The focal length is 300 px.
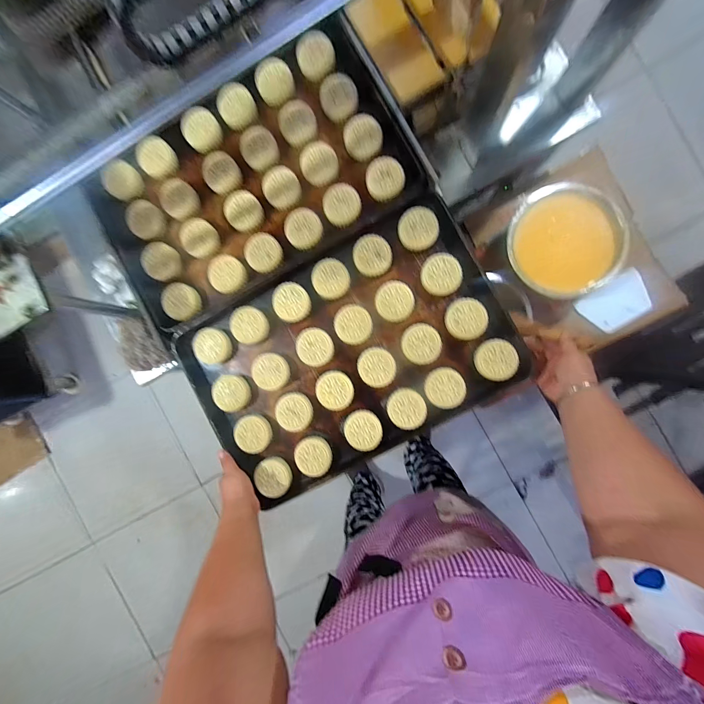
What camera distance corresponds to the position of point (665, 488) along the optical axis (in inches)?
12.95

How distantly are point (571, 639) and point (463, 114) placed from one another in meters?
0.770

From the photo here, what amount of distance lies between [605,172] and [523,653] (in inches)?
34.64

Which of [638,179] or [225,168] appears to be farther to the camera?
[638,179]

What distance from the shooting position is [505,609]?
0.801ft

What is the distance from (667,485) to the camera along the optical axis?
0.331 m

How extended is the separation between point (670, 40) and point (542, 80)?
1622 mm

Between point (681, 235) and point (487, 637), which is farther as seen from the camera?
point (681, 235)

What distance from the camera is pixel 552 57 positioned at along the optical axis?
56.2 centimetres

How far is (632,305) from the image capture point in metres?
0.680

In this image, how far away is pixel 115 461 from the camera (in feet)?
4.672

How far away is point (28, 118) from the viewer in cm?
65.8

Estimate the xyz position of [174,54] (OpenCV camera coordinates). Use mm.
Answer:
(-243, -408, 413)

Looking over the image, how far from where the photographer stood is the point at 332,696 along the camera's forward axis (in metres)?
0.212

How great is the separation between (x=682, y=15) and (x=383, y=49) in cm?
182.7

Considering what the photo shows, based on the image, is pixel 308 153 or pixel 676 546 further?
pixel 308 153

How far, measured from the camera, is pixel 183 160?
2.084 ft

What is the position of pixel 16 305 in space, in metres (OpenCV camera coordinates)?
(-0.495, -0.068, 0.444)

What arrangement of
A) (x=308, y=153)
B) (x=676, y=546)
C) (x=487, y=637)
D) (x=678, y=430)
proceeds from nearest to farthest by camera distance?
(x=487, y=637) → (x=676, y=546) → (x=308, y=153) → (x=678, y=430)

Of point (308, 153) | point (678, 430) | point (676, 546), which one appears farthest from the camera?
point (678, 430)

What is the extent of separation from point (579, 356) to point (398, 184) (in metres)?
0.443

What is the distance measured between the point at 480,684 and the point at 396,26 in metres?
0.859

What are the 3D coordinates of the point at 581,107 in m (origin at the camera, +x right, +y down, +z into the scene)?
(0.439, -0.468, 0.577)
